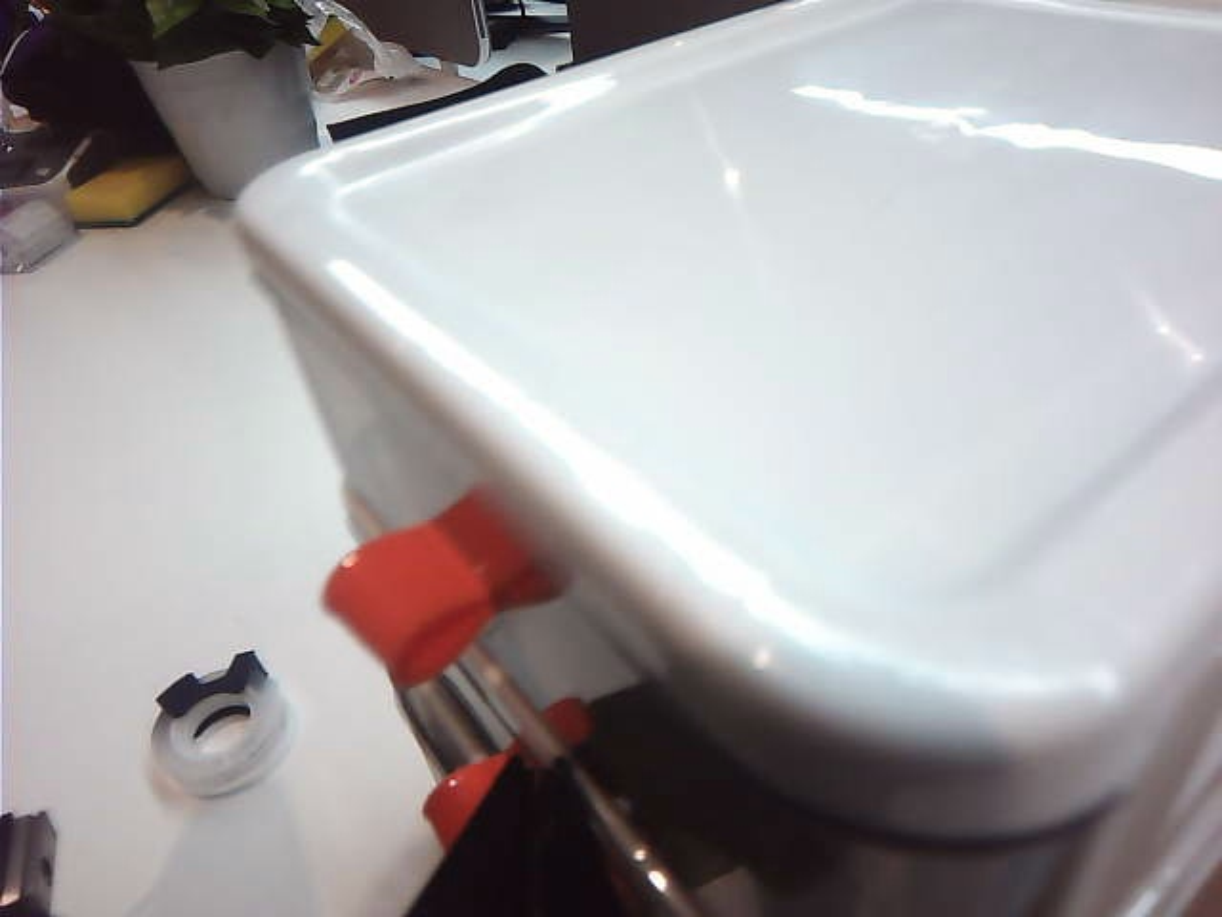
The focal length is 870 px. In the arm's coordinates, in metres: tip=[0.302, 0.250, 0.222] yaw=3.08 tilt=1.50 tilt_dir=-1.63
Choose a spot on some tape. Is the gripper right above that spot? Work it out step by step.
Tape: at (222, 734)
Where the gripper would land: below the picture
Error right in the picture ~ -0.169 m
Error up in the picture ~ 0.160 m
Picture right, in the arm's axes = (cos(yaw), sin(yaw)) = (cos(3.08), sin(3.08)) = (-0.998, 0.062)
Picture up, in the arm's axes = (-sin(yaw), cos(yaw)) = (-0.062, -0.998)
Move = error right * picture right + error up * picture up = -0.169 * (-0.998, 0.062) + 0.160 * (-0.062, -0.998) = (0.159, -0.170) m
New position = tip + move = (0.302, 0.250) + (0.159, -0.170) = (0.461, 0.080) m
Distance to move = sqrt(0.159**2 + (-0.170)**2) = 0.233 m
Lined up (within 0.02 m)? 0.233 >= 0.02, so no
